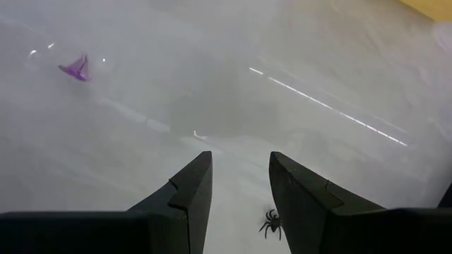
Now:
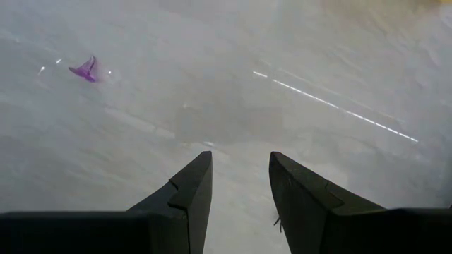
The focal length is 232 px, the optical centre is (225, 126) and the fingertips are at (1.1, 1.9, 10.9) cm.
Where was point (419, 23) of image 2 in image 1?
[412, 41]
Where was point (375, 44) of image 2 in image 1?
[369, 55]
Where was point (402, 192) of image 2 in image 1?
[393, 196]
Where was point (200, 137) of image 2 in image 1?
[194, 131]
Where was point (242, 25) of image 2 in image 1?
[240, 24]
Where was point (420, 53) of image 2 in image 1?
[411, 70]
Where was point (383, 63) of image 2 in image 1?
[376, 74]
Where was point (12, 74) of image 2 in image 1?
out of view
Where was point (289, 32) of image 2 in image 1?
[287, 33]
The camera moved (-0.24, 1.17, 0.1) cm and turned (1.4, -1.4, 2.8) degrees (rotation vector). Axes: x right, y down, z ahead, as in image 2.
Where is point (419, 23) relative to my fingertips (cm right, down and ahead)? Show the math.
Same point in image 1: (412, 41)
Lens distortion: small
Corrected for the turn = (412, 41) rotated by (-1.4, 1.4, -2.8) degrees = (415, 37)
Disparity in y = 37 − 23 = 14 px
Pixels from centre = 37 − 126 = -89 px
Depth = (focal length × move down − pixels from centre × move ahead) ÷ disparity = (232 × 1.17 − (-89) × 0.1) ÷ 14 = (271.44 − (-8.9)) ÷ 14 = 280.34 ÷ 14 = 20.0 cm
Right of the camera ≈ 17.0 cm
Down from the camera ≈ -9.0 cm
From the fingertips = (right, down, depth) − fingertips = (17.0, -9.0, 20.0) − (1.1, 1.9, 10.9) = (15.9, -10.9, 9.1) cm
Between the fingers? no
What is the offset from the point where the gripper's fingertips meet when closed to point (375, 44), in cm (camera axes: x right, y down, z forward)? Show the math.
Same point in image 1: (369, 55)
Lens distortion: small
Corrected for the turn = (369, 55) rotated by (-1.4, 1.4, -2.8) degrees = (372, 53)
Disparity in y = 53 − 44 = 9 px, too small to triangulate
Depth by eye ≈ 20.7 cm
Right of the camera ≈ 13.6 cm
Down from the camera ≈ -7.5 cm
From the fingertips = (right, down, depth) − fingertips = (13.6, -7.5, 20.7) − (1.1, 1.9, 10.9) = (12.5, -9.4, 9.8) cm
Between the fingers? no
